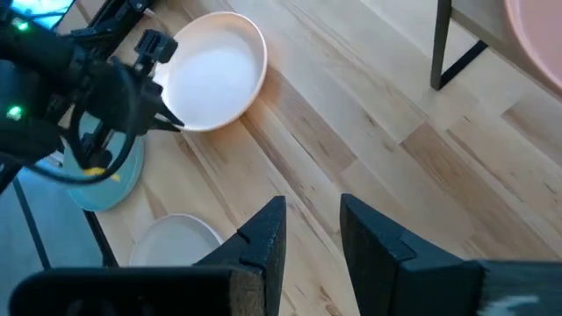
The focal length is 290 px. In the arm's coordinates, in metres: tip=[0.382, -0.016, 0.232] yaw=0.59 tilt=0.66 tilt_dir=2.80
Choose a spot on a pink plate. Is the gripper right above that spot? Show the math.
Pink plate: at (531, 26)
Where the gripper would land: (384, 205)
Offset right in the image ~ 0.103 m
Offset up in the image ~ 0.104 m
Image right, in the arm's axes = (cos(yaw), sin(yaw)) = (cos(0.59), sin(0.59)) = (0.831, 0.556)
Image up, in the arm's axes = (-sin(yaw), cos(yaw)) = (-0.556, 0.831)
Move = offset right * image right + offset up * image up = 0.103 * (0.831, 0.556) + 0.104 * (-0.556, 0.831) = (0.028, 0.144) m
Target = tip + move = (0.382, -0.016) + (0.028, 0.144) = (0.410, 0.128) m
Length of the move = sqrt(0.028**2 + 0.144**2) = 0.147 m
Lined up (within 0.02 m)? 0.147 >= 0.02, so no
